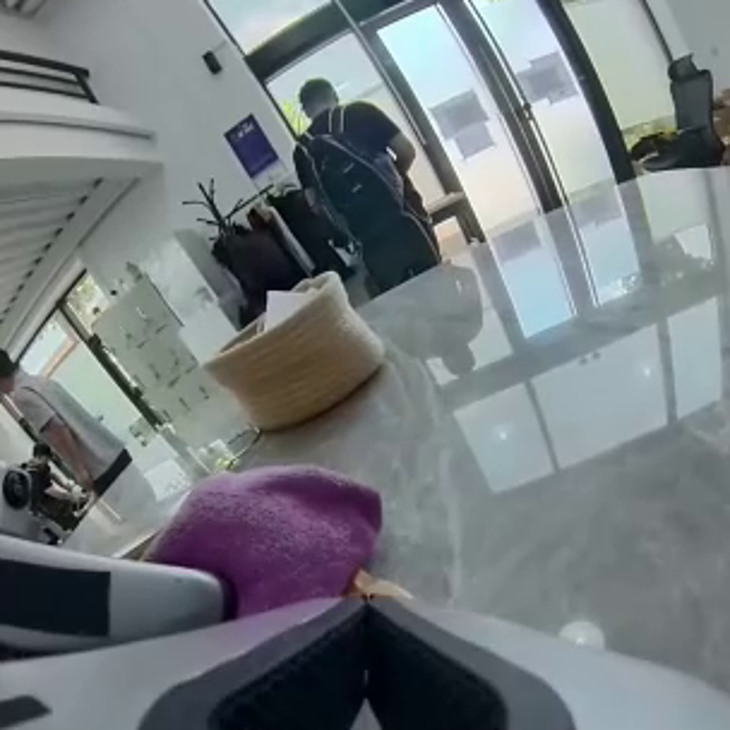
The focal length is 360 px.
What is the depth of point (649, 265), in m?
0.263
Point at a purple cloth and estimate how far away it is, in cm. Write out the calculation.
Position in the image: (282, 534)
Endpoints: (231, 597), (315, 468)
Span in the image = √((315 − 231)² + (597 − 468)²) = 154 px
Physical span ≈ 5.6 cm
Depth = focal length × physical span ÷ span in the image = 360 × 5.6 ÷ 154 = 13.1 cm
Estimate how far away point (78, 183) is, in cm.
230.2
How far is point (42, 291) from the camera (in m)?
3.056
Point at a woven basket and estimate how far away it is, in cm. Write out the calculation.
Position in the image: (303, 366)
Endpoints: (275, 328), (337, 402)
Span in the image = √((337 − 275)² + (402 − 328)²) = 97 px
Physical span ≈ 8.1 cm
Depth = focal length × physical span ÷ span in the image = 360 × 8.1 ÷ 97 = 30.1 cm
